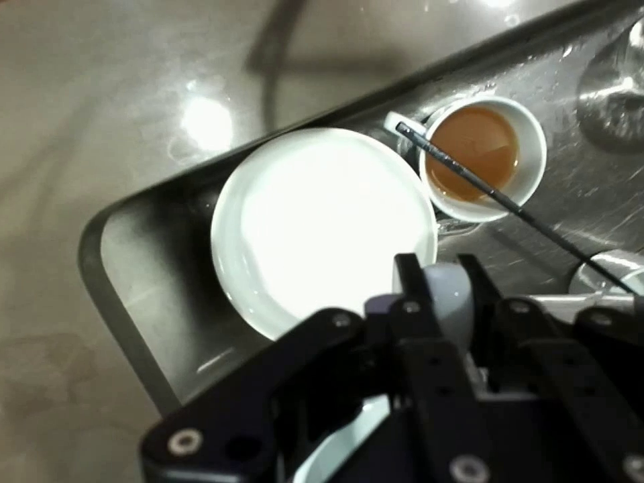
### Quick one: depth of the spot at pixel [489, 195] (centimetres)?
about 34.2 centimetres

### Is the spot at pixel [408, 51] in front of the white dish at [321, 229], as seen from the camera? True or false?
true

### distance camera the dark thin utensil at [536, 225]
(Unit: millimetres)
about 347 millimetres

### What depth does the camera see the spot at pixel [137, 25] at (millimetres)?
about 215 millimetres

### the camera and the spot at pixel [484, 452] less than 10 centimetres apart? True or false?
true

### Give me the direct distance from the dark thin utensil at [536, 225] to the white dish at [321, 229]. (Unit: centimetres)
about 15.5 centimetres

